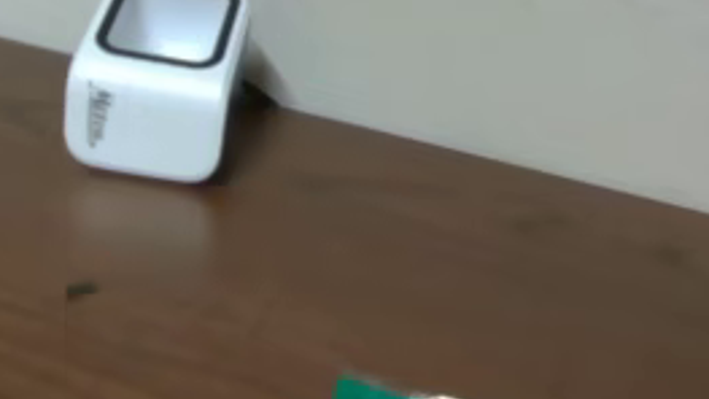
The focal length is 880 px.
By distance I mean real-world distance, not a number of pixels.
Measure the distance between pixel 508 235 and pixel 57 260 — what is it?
0.25 m

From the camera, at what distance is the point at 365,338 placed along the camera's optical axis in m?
0.41

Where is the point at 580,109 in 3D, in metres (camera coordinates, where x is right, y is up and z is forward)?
(0.154, 0.061, 0.591)

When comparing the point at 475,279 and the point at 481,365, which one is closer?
the point at 481,365

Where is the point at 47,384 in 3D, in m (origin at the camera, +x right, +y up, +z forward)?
(-0.122, -0.074, 0.352)

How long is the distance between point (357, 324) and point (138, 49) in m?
0.21

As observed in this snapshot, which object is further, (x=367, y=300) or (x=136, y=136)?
(x=136, y=136)

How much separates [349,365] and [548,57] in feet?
0.94

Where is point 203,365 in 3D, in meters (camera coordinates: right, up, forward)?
(-0.064, -0.072, 0.376)

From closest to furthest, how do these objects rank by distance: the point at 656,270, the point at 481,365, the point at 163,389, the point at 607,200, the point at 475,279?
the point at 163,389, the point at 481,365, the point at 475,279, the point at 656,270, the point at 607,200

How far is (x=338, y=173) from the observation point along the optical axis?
22.08 inches

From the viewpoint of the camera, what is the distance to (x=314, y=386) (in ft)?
1.23

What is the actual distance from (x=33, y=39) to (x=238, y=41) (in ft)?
0.72

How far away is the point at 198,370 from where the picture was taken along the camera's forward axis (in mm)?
372

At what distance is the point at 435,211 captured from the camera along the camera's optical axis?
53.6 cm

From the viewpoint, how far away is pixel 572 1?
564 millimetres

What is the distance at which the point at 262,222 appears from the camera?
492mm

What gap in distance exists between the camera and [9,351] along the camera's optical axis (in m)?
0.36

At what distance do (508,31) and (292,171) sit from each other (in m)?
0.17

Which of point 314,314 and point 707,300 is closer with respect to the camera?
point 314,314

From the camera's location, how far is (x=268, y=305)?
1.384 ft

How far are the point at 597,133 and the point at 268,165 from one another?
0.738 ft

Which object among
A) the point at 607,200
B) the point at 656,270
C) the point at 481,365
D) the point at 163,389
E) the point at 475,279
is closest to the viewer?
the point at 163,389
